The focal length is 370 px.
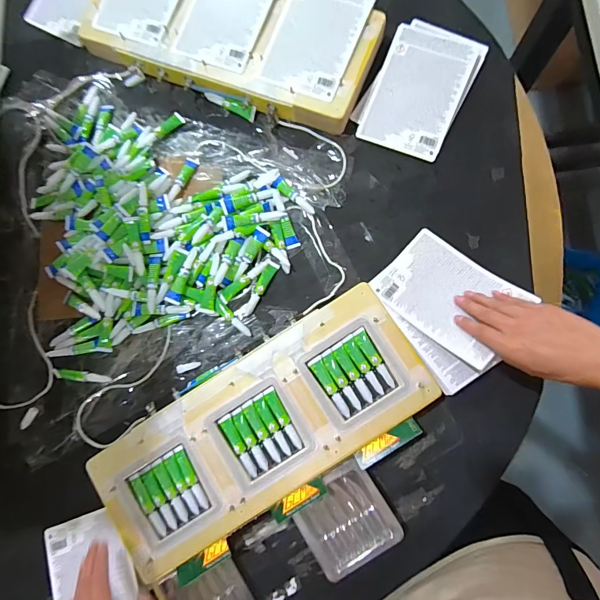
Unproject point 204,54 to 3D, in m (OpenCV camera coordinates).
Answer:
(-0.136, -0.344, 0.549)

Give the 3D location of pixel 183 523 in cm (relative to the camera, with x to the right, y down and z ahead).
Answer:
(-14.4, 27.8, 44.4)

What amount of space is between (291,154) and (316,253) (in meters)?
0.150

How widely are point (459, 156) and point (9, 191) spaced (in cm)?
67.0

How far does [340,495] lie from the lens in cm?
44.1

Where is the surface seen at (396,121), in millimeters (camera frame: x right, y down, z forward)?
(135, -247, 541)

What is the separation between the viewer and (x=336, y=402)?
1.492ft

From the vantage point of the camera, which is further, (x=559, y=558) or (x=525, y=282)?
(x=525, y=282)

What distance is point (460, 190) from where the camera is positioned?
518 mm

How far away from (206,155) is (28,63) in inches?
13.59

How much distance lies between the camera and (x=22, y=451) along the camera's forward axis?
0.512m

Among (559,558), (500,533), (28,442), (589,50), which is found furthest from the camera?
(589,50)

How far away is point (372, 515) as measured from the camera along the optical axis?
435 millimetres

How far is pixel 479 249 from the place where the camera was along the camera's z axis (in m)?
0.504

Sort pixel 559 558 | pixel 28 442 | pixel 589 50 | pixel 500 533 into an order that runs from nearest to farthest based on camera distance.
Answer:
1. pixel 559 558
2. pixel 500 533
3. pixel 28 442
4. pixel 589 50

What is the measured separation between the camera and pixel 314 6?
0.542 meters

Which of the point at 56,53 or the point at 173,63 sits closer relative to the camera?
the point at 173,63

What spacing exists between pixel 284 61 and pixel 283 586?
69.4cm

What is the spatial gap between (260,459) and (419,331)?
0.837 ft

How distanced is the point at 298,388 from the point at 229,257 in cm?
20.0

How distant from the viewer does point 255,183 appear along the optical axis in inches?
21.07

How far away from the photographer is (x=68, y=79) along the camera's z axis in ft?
2.003

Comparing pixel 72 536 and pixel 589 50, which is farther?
pixel 589 50
